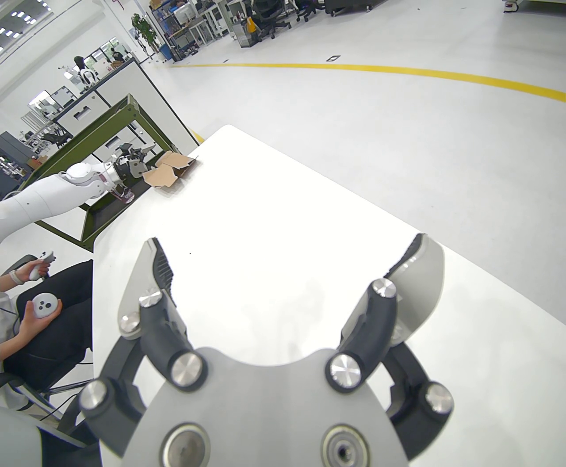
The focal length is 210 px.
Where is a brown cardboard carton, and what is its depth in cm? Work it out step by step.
Location: (171, 164)
Opposite edges: (151, 185), (182, 155)
Size in the image = √((182 - 151)² + (185 - 155)²) = 43 px
Physical size ≈ 13.2 cm
Depth = focal length × physical size / size in the image = 210 × 13.2 / 43 = 64.5 cm
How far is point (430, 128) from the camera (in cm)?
116.0
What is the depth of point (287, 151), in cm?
153.4
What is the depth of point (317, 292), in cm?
29.6
